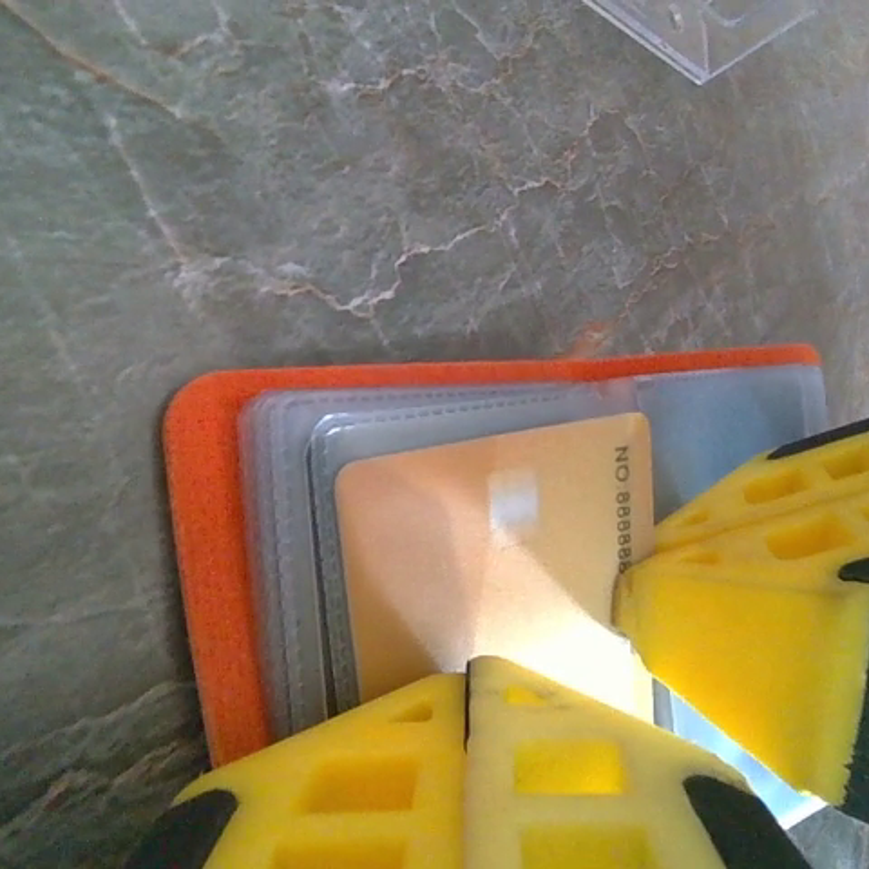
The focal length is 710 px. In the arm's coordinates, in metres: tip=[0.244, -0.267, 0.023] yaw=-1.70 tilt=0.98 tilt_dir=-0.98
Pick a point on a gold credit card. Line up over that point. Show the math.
Gold credit card: pixel (478, 545)
Going straight down, the gripper lands at: (403, 684)
Offset right in the picture ≈ 0.001 m
Offset up in the picture ≈ 0.020 m
Picture right, in the arm's axes = (cos(yaw), sin(yaw)) = (cos(-1.70), sin(-1.70)) = (-0.129, -0.992)
Picture up, in the arm's axes = (-sin(yaw), cos(yaw)) = (0.992, -0.129)
Move = offset right × picture right + offset up × picture up = 0.001 × (-0.129, -0.992) + 0.020 × (0.992, -0.129) = (0.020, -0.004) m
New position = tip + move = (0.244, -0.267) + (0.020, -0.004) = (0.264, -0.271) m
Length of the move = √(0.020² + (-0.004)²) = 0.02040 m
Lined up before moving (within 0.02 m)? 0.02040 ≥ 0.02, so no
